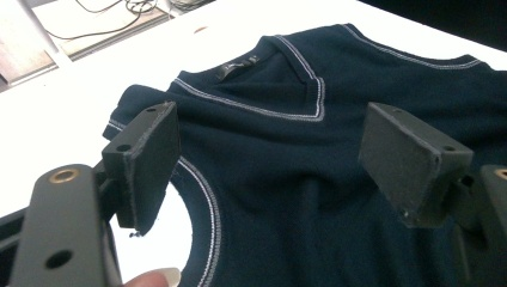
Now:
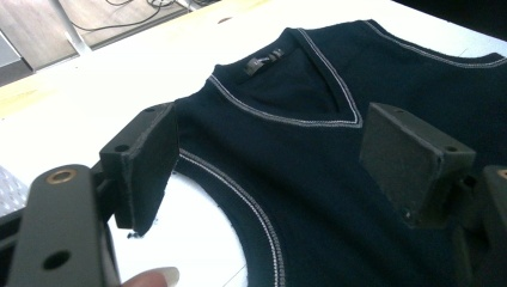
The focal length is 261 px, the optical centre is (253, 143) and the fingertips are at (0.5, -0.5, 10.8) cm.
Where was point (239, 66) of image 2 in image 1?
[214, 72]
